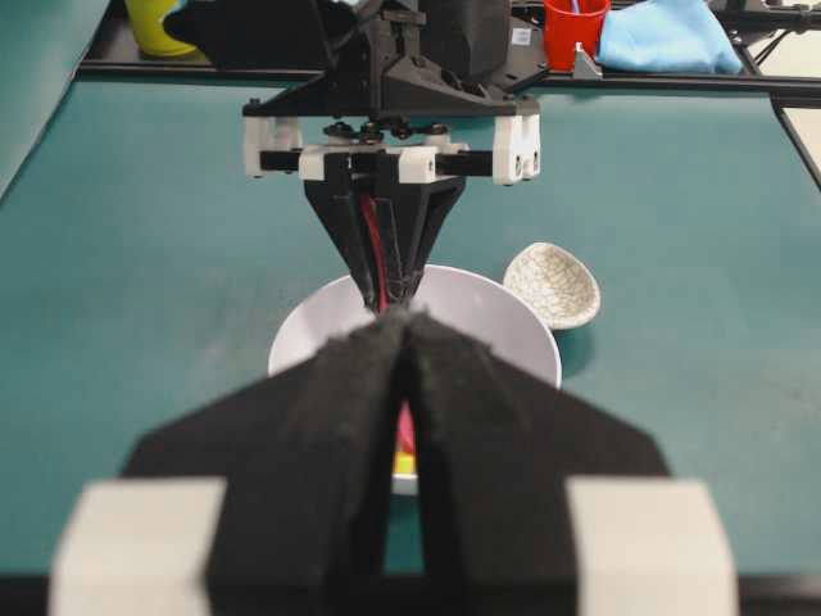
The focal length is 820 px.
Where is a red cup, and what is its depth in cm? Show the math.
Pixel: (574, 28)
Edges: (544, 36), (599, 36)
Span in pixels = 599 − 544 = 55 px
Actual span ≈ 5.2 cm
Depth = focal length × actual span / span in pixels = 820 × 5.2 / 55 = 77.5 cm
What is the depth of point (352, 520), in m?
0.061
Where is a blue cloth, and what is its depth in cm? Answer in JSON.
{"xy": [667, 36], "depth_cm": 78.3}
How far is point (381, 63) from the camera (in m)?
0.346
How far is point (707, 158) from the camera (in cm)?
65.9
